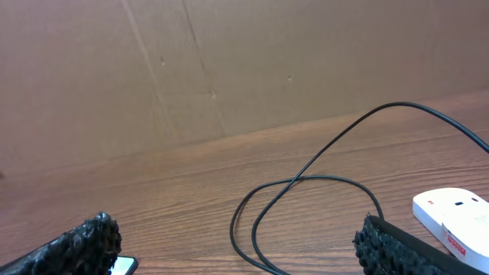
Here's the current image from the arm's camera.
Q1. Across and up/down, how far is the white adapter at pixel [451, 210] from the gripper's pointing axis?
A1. The alignment correction needed for the white adapter at pixel [451, 210] in the end effector's frame is 22.0 cm right and 10.8 cm down.

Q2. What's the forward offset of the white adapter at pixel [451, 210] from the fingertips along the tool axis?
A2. Roughly 13.4 cm.

